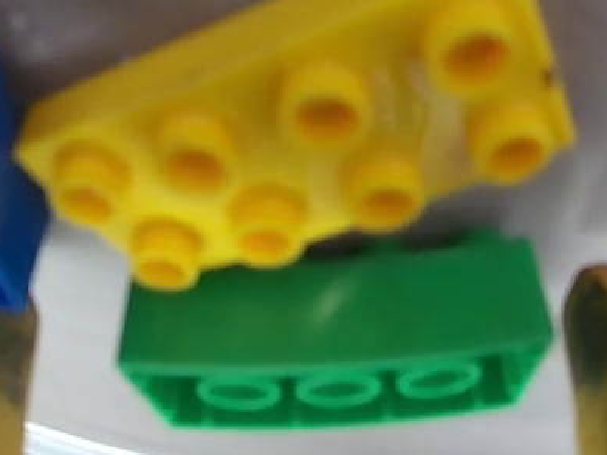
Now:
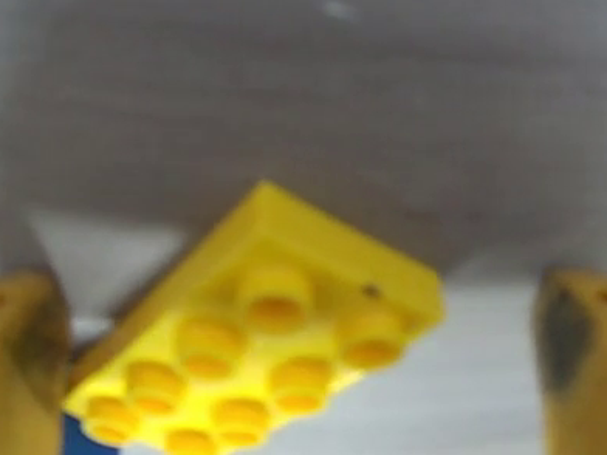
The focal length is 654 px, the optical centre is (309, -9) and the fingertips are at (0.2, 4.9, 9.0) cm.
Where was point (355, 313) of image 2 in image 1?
[514, 99]
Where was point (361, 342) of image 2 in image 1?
[505, 140]
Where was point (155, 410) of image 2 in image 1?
[162, 185]
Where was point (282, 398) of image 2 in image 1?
[354, 197]
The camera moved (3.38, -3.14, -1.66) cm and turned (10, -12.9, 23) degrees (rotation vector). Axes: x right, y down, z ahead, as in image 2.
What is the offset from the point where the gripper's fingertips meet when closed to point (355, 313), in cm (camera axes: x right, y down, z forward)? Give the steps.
Same point in image 1: (514, 99)
Lens distortion: small
With the camera's turn undone = (514, 99) rotated by (-10, 12.9, -23) degrees = (755, 101)
Shift in x = 755 - 355 = 400 px
Pixels from centre = 755 - 309 = 446 px
Depth = (focal length · move right - pixels from centre · move ahead) / shift = (654 · 3.38 - 446 · (-1.66)) / 400 = (2210.52 - (-740.36)) / 400 = 2950.88 / 400 = 7.4 cm
Right of the camera ≈ 0.6 cm
Down from the camera ≈ 4.0 cm
Offset = (right, down, depth) - fingertips = (0.6, 4.0, 7.4) - (0.2, 4.9, 9.0) = (0.4, -0.9, -1.6) cm
Between the fingers? maybe
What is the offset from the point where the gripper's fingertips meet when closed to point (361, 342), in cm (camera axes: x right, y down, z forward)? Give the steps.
Same point in image 1: (505, 140)
Lens distortion: small
With the camera's turn undone = (505, 140) rotated by (-10, 12.9, -23) degrees = (769, 150)
Shift in x = 769 - 361 = 408 px
Pixels from centre = 769 - 309 = 460 px
Depth = (focal length · move right - pixels from centre · move ahead) / shift = (654 · 3.38 - 460 · (-1.66)) / 408 = (2210.52 - (-763.6)) / 408 = 2974.12 / 408 = 7.3 cm
Right of the camera ≈ 0.7 cm
Down from the camera ≈ 4.4 cm
Offset = (right, down, depth) - fingertips = (0.7, 4.4, 7.3) - (0.2, 4.9, 9.0) = (0.5, -0.5, -1.7) cm
Between the fingers? maybe
